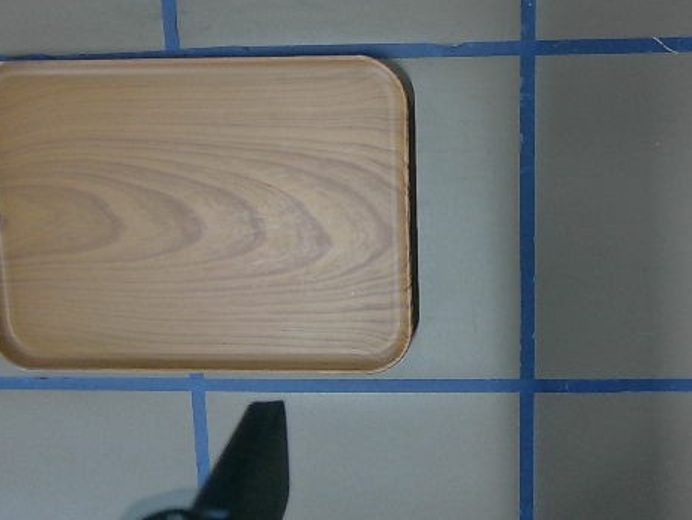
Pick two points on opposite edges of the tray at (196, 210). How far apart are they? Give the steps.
Real size ~ 22.4 cm
Edge pixels: (186, 60), (191, 369)
Size in pixels = sqrt((191 - 186)**2 + (369 - 60)**2) = 309 px
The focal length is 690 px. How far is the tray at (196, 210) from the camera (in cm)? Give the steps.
Depth = focal length * real size / size in pixels = 690 * 22.4 / 309 = 50.0 cm
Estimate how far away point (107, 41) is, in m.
0.477
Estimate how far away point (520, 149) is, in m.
0.476
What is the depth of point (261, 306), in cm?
50.0
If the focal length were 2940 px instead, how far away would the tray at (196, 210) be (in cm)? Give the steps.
Depth = focal length * real size / size in pixels = 2940 * 22.4 / 309 = 213.1 cm
